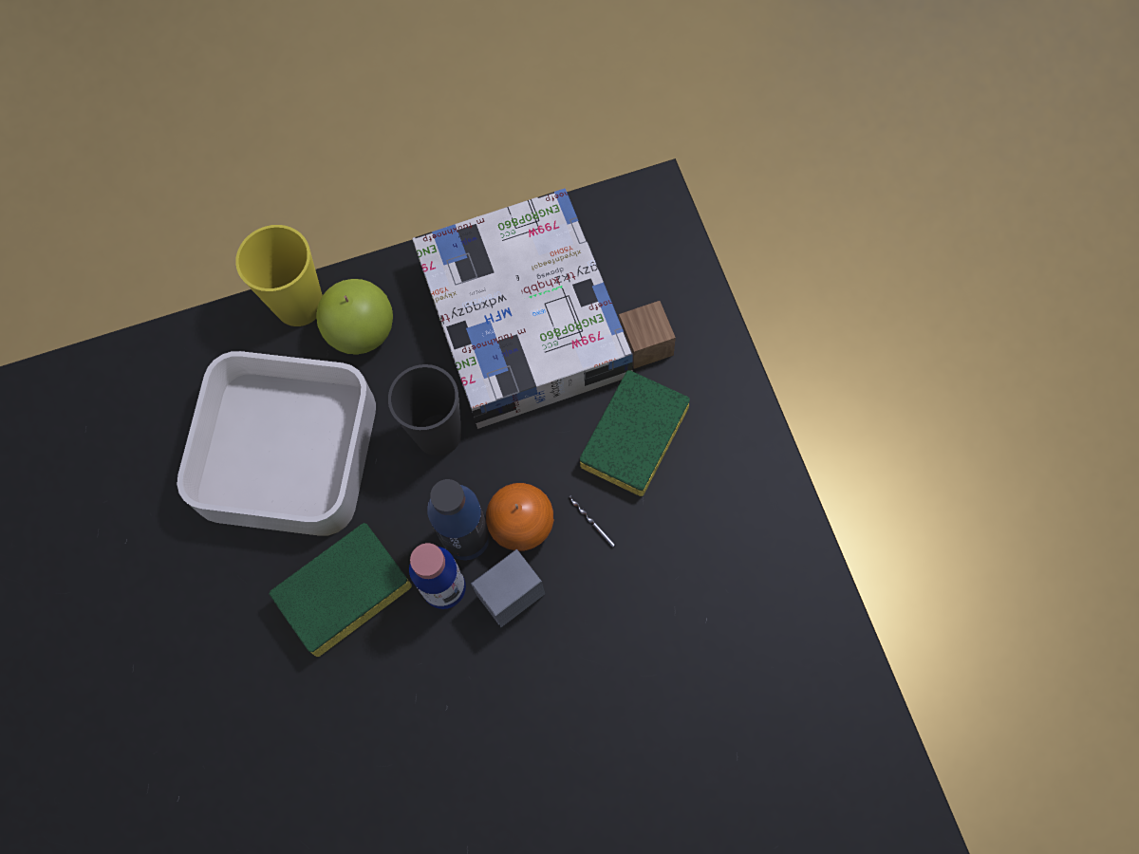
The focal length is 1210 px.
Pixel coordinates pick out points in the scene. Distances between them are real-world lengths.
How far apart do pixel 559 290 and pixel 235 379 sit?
0.36m

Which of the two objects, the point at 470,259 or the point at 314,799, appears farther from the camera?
the point at 470,259

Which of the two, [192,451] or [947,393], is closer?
[192,451]

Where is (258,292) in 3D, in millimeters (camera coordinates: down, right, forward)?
(-134, -311, 1209)

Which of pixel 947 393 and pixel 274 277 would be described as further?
pixel 947 393

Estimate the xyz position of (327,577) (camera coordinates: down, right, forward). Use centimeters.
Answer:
(14.6, -23.4, 116.9)

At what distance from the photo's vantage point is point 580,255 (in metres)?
1.25

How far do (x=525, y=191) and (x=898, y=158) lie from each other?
2.140ft

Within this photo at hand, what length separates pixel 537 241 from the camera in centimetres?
125.8

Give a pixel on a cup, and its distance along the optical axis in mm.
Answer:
(427, 406), 1232 mm

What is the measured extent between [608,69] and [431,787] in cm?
146.5

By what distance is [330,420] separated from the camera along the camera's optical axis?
4.122 ft

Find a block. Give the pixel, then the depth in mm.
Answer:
(509, 587), 1132 mm

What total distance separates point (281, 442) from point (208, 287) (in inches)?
36.08

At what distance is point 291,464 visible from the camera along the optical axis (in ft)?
4.07

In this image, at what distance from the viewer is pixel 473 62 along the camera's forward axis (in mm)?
2211

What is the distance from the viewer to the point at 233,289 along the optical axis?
206.7 cm

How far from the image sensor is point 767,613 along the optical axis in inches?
46.10

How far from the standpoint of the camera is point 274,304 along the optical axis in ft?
4.05
